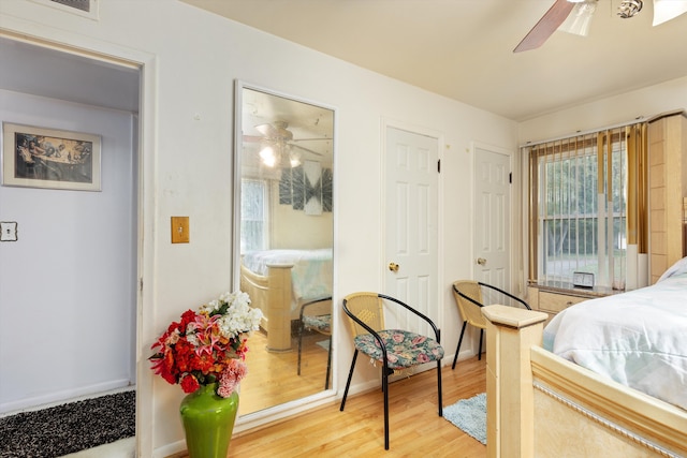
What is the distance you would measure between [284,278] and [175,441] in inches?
43.2

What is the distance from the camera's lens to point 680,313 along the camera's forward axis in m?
0.93

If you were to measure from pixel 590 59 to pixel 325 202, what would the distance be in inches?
87.5

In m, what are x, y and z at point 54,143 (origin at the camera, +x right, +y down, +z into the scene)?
(-2.26, -0.67, 2.55)

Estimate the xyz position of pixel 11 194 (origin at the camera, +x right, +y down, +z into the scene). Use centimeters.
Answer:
(-242, -25, 238)

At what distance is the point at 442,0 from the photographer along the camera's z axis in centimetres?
179

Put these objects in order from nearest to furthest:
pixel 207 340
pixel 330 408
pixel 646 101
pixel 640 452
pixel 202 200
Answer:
pixel 640 452
pixel 207 340
pixel 202 200
pixel 330 408
pixel 646 101

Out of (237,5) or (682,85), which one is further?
(682,85)

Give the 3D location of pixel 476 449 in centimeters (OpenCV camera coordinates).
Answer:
(77, 129, 191)

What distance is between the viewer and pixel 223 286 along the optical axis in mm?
2010

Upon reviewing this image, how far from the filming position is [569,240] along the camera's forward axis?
3287mm

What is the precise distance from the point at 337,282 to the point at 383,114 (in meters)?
1.43

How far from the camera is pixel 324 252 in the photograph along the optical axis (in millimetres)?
2381

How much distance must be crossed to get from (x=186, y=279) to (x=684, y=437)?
204cm

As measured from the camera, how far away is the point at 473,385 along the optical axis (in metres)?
2.71

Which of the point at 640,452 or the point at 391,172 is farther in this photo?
the point at 391,172

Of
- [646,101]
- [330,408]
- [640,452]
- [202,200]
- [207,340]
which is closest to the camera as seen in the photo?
[640,452]

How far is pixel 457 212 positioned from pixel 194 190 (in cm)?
236

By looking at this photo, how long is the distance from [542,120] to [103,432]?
4.67 m

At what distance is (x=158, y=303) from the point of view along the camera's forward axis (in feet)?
5.94

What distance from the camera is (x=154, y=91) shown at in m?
1.80

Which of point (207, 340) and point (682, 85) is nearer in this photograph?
point (207, 340)

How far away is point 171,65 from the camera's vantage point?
1850 millimetres
